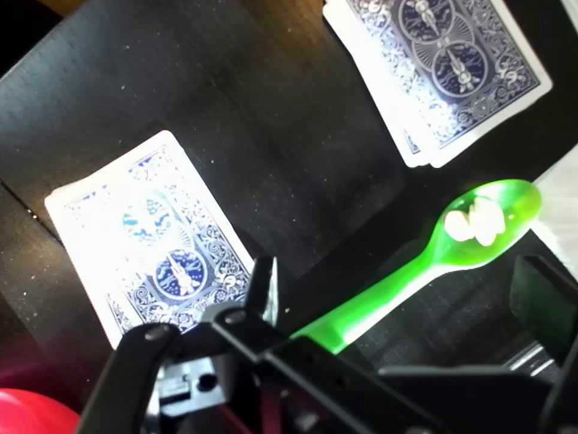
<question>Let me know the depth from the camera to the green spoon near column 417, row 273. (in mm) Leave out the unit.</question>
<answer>201</answer>
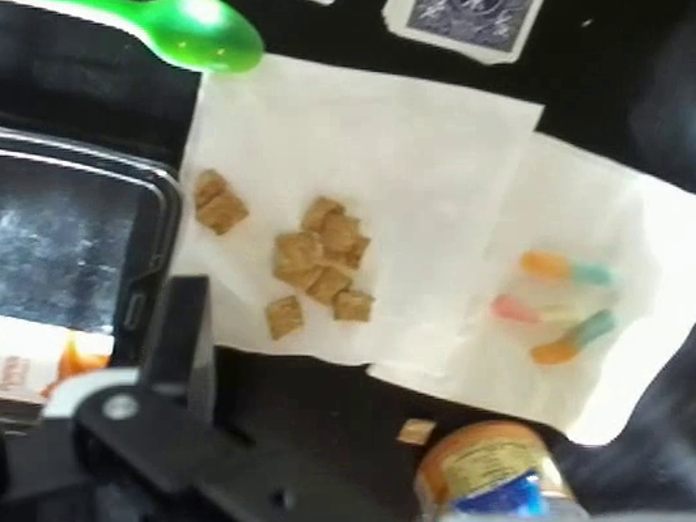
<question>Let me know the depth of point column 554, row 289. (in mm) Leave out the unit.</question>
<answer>537</answer>
